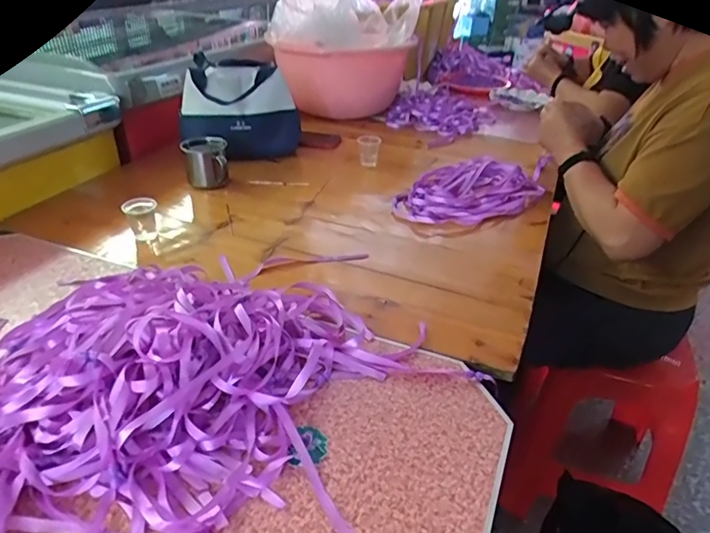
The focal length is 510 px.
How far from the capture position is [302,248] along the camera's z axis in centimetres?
80.0

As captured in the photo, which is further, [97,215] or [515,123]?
[515,123]

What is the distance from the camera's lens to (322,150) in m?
1.19

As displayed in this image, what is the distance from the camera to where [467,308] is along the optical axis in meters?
0.67

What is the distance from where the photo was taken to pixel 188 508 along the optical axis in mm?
430

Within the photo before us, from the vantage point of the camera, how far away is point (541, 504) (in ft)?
3.52

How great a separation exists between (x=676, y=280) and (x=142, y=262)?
0.87 meters

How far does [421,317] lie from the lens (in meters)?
0.66

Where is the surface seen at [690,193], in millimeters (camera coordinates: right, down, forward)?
(463, -101, 704)

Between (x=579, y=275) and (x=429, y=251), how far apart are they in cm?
33.3

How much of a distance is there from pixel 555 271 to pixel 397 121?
66.1 centimetres

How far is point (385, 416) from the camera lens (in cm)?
51.8

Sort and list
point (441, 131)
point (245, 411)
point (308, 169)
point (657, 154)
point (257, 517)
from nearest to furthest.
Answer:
point (257, 517) < point (245, 411) < point (657, 154) < point (308, 169) < point (441, 131)

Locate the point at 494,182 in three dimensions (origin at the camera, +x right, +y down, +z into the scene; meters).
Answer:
(0.276, -0.165, 1.004)

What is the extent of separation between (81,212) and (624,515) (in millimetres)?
991

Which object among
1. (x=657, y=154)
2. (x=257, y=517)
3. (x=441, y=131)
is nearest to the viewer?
(x=257, y=517)

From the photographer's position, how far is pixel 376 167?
1101 mm

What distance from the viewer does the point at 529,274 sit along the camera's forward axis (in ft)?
2.45

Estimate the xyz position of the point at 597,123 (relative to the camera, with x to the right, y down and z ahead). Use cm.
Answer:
(49.6, -29.2, 104.4)

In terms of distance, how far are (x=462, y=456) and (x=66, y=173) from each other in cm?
84.1

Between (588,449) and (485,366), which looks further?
(588,449)

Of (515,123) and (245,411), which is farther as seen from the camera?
(515,123)

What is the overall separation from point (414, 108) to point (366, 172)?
1.428 feet
